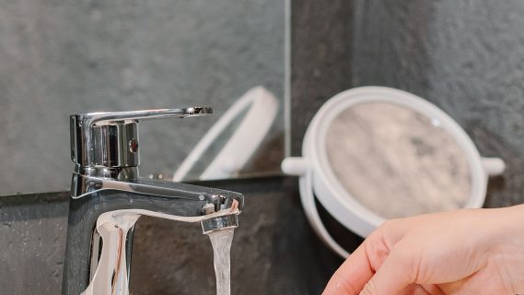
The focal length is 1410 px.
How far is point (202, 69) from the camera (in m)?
1.151
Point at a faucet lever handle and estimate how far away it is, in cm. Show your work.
Location: (116, 135)
Endpoints: (72, 149), (210, 107)
Size in pixels = √((210 - 72)² + (149 - 107)²) = 144 px
Physical size ≈ 9.5 cm
Depth = focal length × physical size / size in pixels = 1410 × 9.5 / 144 = 93.0 cm
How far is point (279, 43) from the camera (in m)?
1.236
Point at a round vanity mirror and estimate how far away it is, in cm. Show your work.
Location: (387, 160)
Endpoints: (284, 162), (501, 160)
Size in pixels = √((501 - 284)² + (162 - 160)²) = 217 px
Physical size ≈ 18.7 cm
Depth = focal length × physical size / size in pixels = 1410 × 18.7 / 217 = 121.5 cm
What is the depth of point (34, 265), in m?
1.002
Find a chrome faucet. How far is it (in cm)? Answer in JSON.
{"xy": [119, 216], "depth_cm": 93.6}
